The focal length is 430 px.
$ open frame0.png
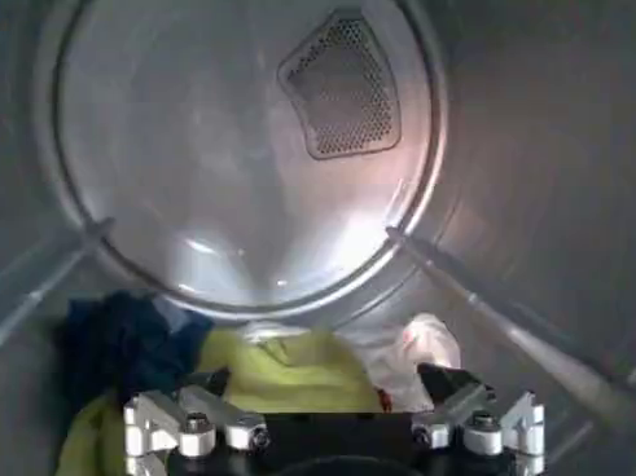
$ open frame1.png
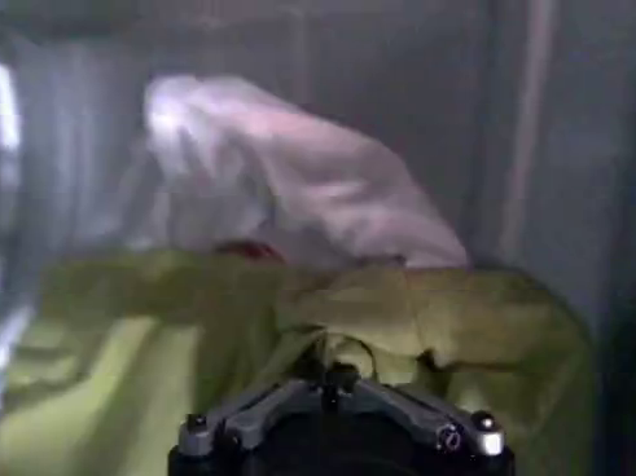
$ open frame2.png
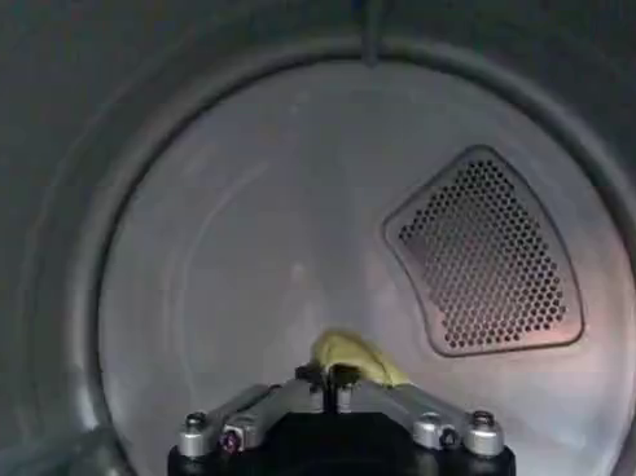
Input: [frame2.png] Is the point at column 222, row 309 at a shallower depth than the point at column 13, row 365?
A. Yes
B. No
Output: B.
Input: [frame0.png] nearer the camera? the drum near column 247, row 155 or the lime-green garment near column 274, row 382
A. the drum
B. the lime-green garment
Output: B.
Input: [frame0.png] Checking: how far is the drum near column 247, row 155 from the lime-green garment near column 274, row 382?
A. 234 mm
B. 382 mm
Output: B.
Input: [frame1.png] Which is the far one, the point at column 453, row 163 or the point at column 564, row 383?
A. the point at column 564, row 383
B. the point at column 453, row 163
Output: B.
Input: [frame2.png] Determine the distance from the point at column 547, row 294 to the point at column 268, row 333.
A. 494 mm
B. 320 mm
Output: B.
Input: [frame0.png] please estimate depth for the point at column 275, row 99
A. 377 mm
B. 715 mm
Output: B.
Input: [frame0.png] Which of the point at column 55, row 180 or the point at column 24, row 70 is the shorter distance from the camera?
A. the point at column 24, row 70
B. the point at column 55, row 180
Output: A.
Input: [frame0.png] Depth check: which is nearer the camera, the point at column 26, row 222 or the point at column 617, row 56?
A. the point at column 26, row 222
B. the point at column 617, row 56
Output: B.
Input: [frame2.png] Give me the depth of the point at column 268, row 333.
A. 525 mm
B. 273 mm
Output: A.
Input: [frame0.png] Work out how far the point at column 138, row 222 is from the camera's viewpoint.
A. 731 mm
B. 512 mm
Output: A.
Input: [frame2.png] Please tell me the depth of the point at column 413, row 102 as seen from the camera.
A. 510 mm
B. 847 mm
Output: A.
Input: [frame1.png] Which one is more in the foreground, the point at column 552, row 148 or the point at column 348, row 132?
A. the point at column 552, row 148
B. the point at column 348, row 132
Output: A.
